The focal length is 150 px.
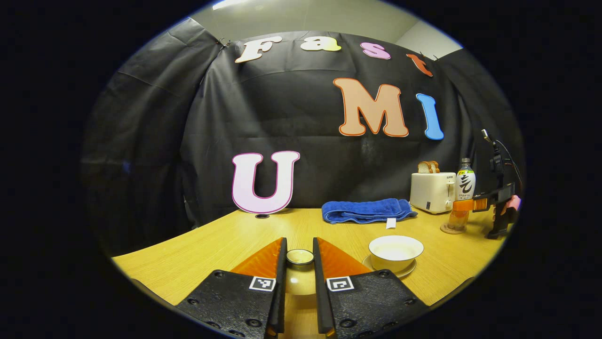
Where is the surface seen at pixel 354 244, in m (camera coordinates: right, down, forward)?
(0.118, 0.182, 0.279)

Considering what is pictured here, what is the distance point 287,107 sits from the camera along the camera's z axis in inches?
23.06

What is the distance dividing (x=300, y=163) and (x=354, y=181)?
0.793ft

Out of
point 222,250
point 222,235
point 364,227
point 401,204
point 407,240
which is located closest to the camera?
point 407,240

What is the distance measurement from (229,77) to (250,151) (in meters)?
0.480

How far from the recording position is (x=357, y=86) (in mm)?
514

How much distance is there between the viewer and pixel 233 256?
217 millimetres

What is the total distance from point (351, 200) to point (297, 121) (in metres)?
0.436

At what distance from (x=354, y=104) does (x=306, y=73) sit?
0.909 ft

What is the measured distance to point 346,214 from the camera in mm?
439

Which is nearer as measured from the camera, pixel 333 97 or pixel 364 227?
pixel 364 227

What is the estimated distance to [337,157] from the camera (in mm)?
586

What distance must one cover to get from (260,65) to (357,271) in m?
0.901

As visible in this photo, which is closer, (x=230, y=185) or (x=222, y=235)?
(x=222, y=235)

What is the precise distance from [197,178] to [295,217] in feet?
1.341

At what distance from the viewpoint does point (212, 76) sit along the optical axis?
52.4cm

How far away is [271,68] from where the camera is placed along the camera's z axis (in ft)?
1.890

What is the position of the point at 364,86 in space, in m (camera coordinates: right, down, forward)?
(0.282, -0.422, 0.521)

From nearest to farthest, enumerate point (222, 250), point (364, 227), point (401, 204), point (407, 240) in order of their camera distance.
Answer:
point (407, 240), point (222, 250), point (364, 227), point (401, 204)

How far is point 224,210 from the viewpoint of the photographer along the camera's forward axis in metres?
0.543

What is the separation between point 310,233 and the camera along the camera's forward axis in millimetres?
358

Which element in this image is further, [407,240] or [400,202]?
[400,202]

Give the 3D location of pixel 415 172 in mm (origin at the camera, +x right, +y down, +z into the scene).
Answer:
(512, 8, 530)
